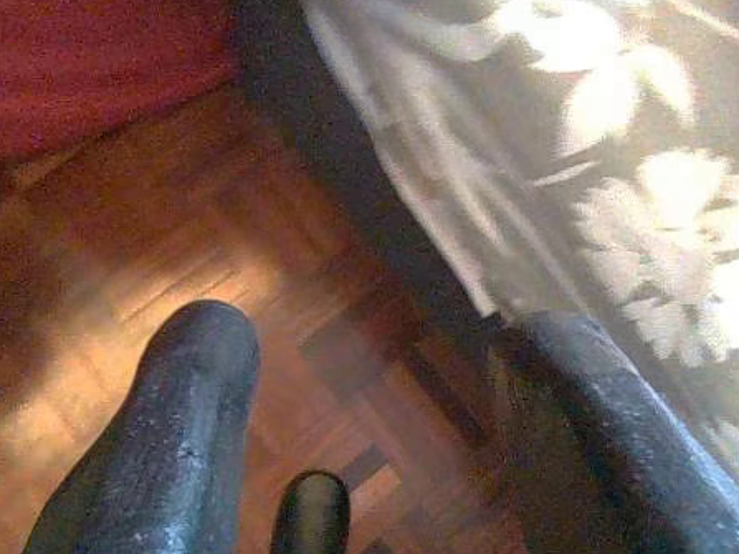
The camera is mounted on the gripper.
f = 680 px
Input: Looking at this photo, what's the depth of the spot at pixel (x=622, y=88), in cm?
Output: 32.0 cm
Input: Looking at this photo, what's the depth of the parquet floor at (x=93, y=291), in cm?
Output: 67.4 cm
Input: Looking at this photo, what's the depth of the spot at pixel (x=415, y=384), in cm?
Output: 69.9 cm
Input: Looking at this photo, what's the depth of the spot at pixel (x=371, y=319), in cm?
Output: 70.6 cm
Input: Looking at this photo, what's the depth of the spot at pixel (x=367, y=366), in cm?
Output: 69.9 cm
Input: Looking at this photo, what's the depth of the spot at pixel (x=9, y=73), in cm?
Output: 54.3 cm
